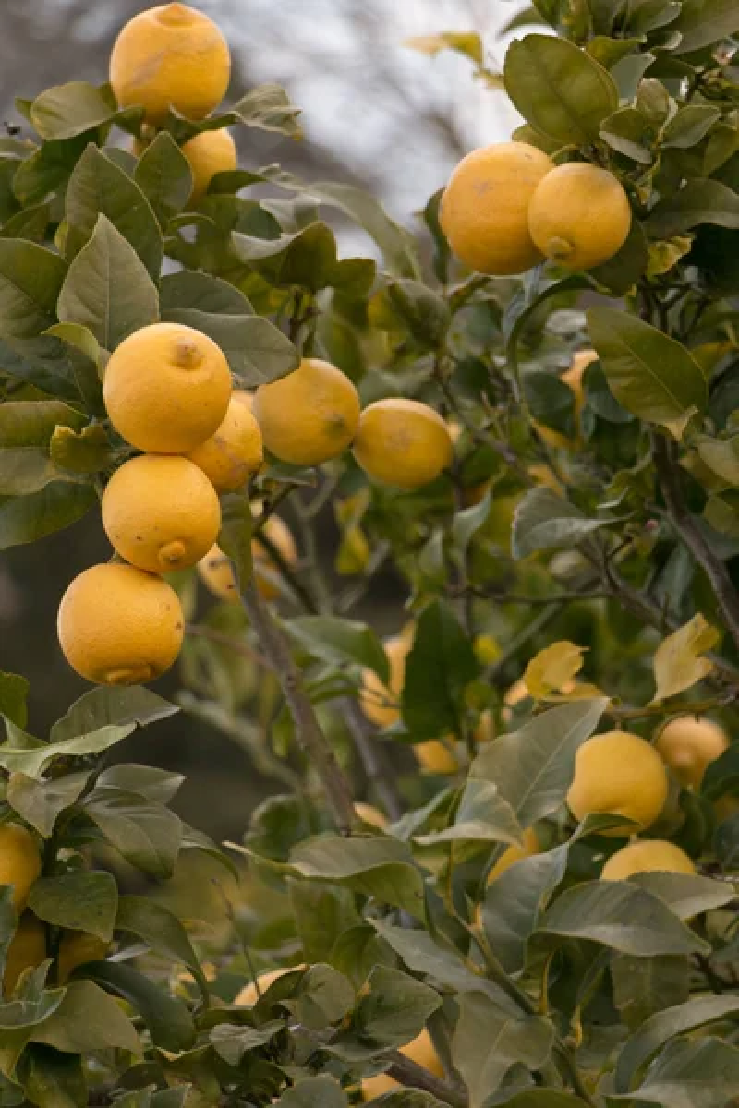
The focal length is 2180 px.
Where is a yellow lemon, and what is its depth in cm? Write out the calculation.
Pixel: (167, 388)
Endpoints: (148, 449), (183, 325)
Size in pixels = sqrt((183 - 148)^2 + (449 - 325)^2) = 129 px
Actual size: about 5.9 cm
Distance = focal length * actual size / size in pixels = 2180 * 5.9 / 129 = 99.7 cm
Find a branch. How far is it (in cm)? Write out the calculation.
Pixel: (300, 708)
Endpoints: (248, 584), (348, 833)
Size in pixels = sqrt((348 - 248)^2 + (833 - 584)^2) = 268 px
Actual size: about 16.3 cm
Distance = focal length * actual size / size in pixels = 2180 * 16.3 / 268 = 132.6 cm
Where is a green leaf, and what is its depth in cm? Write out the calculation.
Pixel: (619, 920)
Endpoints: (551, 907), (706, 944)
Size in pixels = sqrt((706 - 551)^2 + (944 - 907)^2) = 159 px
Actual size: about 7.4 cm
Distance = focal length * actual size / size in pixels = 2180 * 7.4 / 159 = 101.5 cm
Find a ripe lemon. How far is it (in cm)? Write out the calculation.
Pixel: (494, 207)
Endpoints: (481, 272), (507, 143)
Size in pixels = sqrt((507 - 481)^2 + (272 - 143)^2) = 132 px
Actual size: about 7.0 cm
Distance = focal length * actual size / size in pixels = 2180 * 7.0 / 132 = 115.6 cm
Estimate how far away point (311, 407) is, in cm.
122.4
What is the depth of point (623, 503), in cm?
130.7
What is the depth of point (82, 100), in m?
1.227
